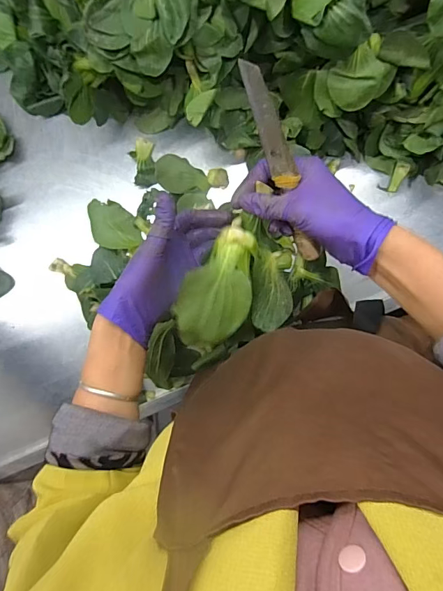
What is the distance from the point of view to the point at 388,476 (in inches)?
7.22

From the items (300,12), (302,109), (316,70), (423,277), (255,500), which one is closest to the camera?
(255,500)

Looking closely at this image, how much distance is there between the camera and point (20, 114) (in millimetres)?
623

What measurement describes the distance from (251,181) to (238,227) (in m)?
0.05

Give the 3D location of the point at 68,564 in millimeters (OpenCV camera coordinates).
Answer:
(-76, 134, 203)

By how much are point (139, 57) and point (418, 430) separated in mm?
463

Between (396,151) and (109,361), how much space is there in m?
0.45

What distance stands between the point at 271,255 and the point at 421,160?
32.9 centimetres

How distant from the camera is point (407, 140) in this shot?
501mm

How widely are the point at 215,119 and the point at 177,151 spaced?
8.4cm

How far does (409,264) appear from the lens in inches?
13.28

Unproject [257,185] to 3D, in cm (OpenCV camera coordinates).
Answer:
(3.5, -10.8, 39.2)

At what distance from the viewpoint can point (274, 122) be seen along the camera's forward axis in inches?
13.30

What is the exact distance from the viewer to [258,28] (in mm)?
435

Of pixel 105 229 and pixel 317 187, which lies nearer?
pixel 317 187

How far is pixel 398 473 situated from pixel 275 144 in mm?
272

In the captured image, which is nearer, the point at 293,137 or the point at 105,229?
the point at 293,137

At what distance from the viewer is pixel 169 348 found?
0.56 meters

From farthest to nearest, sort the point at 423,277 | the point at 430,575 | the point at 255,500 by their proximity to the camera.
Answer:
the point at 423,277 > the point at 255,500 > the point at 430,575

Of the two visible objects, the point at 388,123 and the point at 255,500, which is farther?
the point at 388,123

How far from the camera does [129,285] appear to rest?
0.40 meters

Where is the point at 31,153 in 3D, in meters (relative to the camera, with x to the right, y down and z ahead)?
(-0.296, -0.221, 0.621)

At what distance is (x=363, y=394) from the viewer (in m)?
0.25
